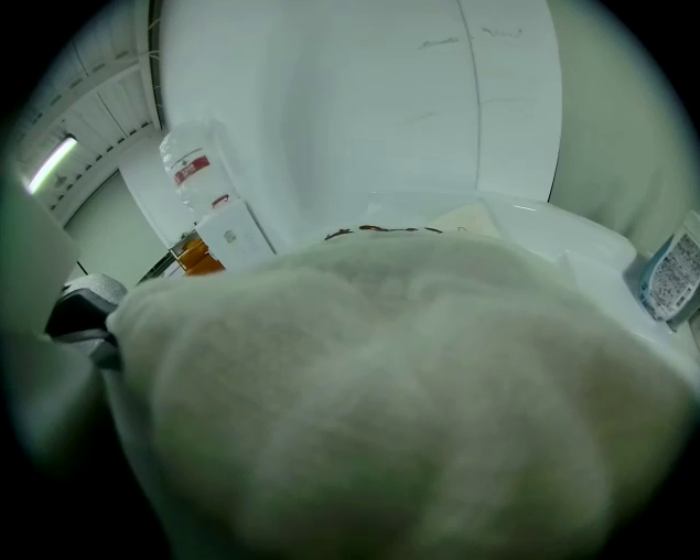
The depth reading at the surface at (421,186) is 0.215 m.
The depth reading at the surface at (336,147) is 0.255 m.
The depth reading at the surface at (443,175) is 0.185 m.
